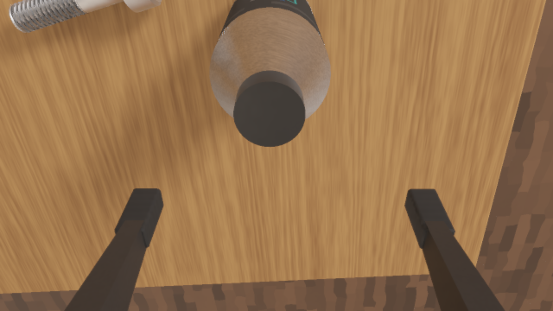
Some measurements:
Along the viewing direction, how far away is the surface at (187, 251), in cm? The surface at (187, 251) has a depth from the camera of 42 cm.
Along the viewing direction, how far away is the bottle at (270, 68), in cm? The bottle at (270, 68) has a depth from the camera of 18 cm.
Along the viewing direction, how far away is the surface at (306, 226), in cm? The surface at (306, 226) has a depth from the camera of 40 cm.
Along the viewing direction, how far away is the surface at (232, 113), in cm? The surface at (232, 113) has a depth from the camera of 21 cm.
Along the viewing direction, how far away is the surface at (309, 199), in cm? The surface at (309, 199) has a depth from the camera of 38 cm.
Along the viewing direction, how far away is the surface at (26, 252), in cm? The surface at (26, 252) has a depth from the camera of 42 cm.
